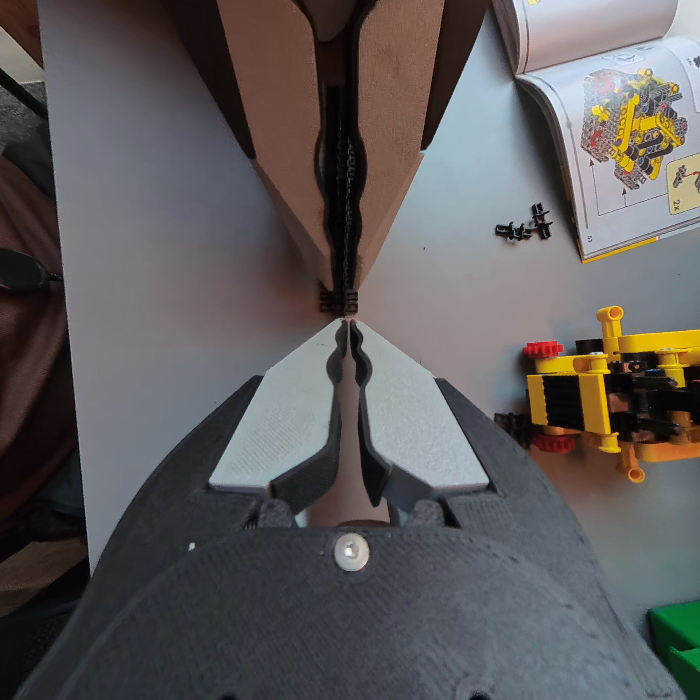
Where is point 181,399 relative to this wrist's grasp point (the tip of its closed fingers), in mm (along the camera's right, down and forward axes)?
(-89, 40, 3)

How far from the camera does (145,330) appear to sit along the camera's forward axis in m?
0.157

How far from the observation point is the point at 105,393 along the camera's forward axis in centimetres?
15.4

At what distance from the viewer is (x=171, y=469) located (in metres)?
0.067

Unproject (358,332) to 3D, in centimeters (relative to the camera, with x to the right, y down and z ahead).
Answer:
(0.4, -0.7, 12.2)

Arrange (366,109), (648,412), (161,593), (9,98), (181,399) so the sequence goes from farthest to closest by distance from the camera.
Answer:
1. (9,98)
2. (181,399)
3. (648,412)
4. (366,109)
5. (161,593)

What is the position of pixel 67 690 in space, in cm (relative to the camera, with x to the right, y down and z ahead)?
(-3.6, 4.3, 3.7)

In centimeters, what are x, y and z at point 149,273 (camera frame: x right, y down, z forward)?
(-10.9, -4.1, 15.9)

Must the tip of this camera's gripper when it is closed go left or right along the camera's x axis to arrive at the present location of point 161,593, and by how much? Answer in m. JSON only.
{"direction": "left", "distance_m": 0.028}

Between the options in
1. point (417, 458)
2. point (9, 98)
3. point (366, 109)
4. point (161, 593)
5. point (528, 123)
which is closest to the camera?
point (161, 593)

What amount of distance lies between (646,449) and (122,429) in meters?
0.249

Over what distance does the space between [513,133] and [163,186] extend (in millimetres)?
204

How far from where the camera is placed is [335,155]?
15.4 centimetres

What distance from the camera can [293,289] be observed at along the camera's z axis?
163 millimetres

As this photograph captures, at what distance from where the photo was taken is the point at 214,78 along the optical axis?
8.8 centimetres

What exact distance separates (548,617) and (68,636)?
0.233 ft

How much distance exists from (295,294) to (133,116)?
13.5cm

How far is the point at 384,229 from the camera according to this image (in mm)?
126

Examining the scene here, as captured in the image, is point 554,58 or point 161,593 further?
point 554,58

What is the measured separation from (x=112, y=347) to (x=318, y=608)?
170 millimetres

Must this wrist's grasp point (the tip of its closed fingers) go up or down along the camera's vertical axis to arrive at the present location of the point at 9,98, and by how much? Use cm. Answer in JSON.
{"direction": "up", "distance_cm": 75.1}

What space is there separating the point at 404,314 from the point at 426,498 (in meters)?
0.114

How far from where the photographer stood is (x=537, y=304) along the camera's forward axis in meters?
0.169

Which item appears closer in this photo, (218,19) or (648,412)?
(218,19)

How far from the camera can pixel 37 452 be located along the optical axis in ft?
0.769

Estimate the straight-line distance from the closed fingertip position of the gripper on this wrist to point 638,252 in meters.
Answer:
0.178
